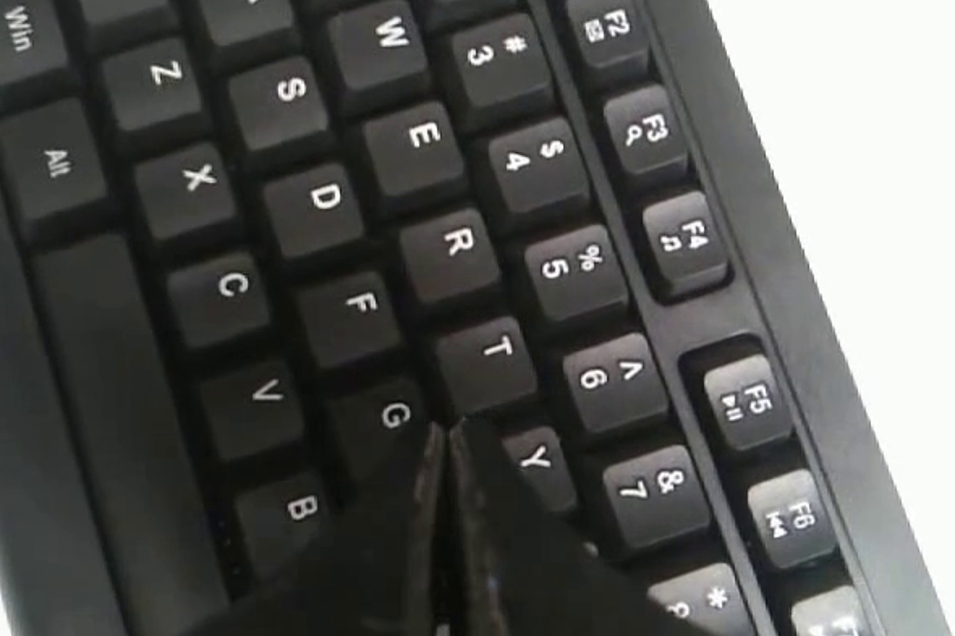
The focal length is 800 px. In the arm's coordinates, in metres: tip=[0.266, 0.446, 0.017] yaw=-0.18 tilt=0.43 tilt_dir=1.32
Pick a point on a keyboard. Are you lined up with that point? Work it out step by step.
Keyboard: pixel (322, 199)
Spot straight below the gripper: (443, 511)
Error right in the picture: about -0.020 m
Error up in the picture: about 0.050 m
Picture right, in the arm's axes = (cos(yaw), sin(yaw)) = (cos(-0.18), sin(-0.18)) = (0.984, -0.179)
Picture up, in the arm's axes = (-sin(yaw), cos(yaw)) = (0.179, 0.984)
Move = error right * picture right + error up * picture up = -0.020 * (0.984, -0.179) + 0.050 * (0.179, 0.984) = (-0.011, 0.053) m
New position = tip + move = (0.266, 0.446) + (-0.011, 0.053) = (0.255, 0.499) m
Length of the move = sqrt((-0.011)^2 + 0.053^2) = 0.054 m
Lined up (within 0.02 m)? 0.054 >= 0.02, so no
